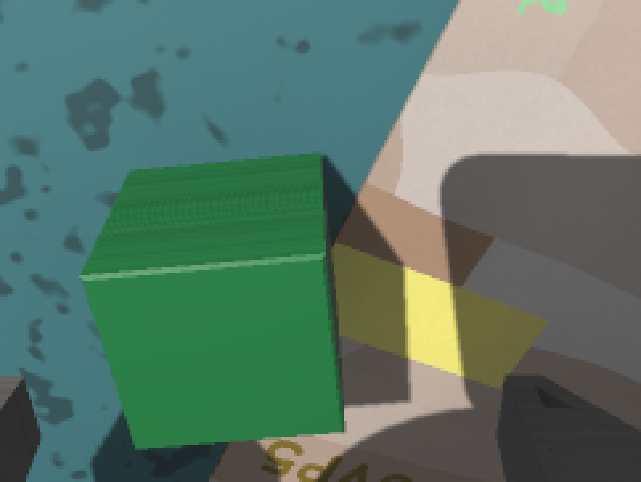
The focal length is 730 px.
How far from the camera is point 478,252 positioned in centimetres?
12.8

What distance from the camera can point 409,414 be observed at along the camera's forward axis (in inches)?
5.82

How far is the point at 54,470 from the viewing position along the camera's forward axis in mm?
157

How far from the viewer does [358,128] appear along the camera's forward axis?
11.7 cm

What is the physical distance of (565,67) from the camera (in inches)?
4.35

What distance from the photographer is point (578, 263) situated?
0.129 metres

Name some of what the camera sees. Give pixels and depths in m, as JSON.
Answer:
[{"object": "cube", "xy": [221, 303], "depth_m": 0.094}]

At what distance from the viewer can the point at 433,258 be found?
0.128m
